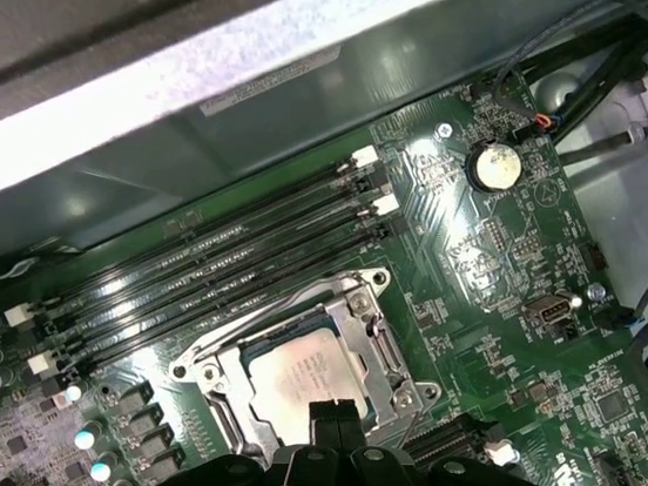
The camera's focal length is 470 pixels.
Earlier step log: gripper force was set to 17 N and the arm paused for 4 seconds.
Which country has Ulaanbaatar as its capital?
Ulaanbaatar is the capital of Mongolia.

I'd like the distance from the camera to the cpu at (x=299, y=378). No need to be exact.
The cpu at (x=299, y=378) sits about 194 mm away.

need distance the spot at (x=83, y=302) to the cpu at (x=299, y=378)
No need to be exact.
That's roughly 95 mm.

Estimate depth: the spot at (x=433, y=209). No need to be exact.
205 mm from the camera.

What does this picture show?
It shows the inside of a computer, with a black gripper over its green motherboard.

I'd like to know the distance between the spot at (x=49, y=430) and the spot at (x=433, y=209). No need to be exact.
~189 mm

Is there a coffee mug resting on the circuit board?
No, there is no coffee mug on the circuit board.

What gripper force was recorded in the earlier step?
17 N

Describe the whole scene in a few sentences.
A green circuit board sits inside a metal case, with a processor held in a silver metal frame near the middle. Long dark slots with white end clips run diagonally beside it, and a round silver battery sits toward the upper right. A black gripper reaches in from the bottom edge.

